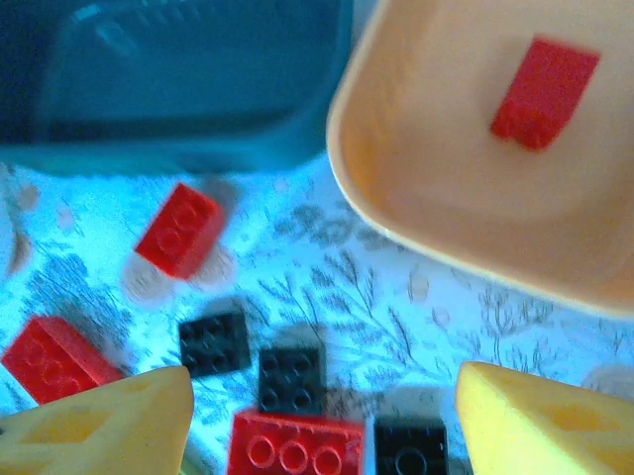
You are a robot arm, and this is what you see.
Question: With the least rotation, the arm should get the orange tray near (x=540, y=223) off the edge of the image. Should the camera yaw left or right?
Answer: left

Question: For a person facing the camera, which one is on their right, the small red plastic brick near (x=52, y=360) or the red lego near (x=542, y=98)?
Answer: the small red plastic brick

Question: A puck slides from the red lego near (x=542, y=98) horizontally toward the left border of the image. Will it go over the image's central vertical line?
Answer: yes

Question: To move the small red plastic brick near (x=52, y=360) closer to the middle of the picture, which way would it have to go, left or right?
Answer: right

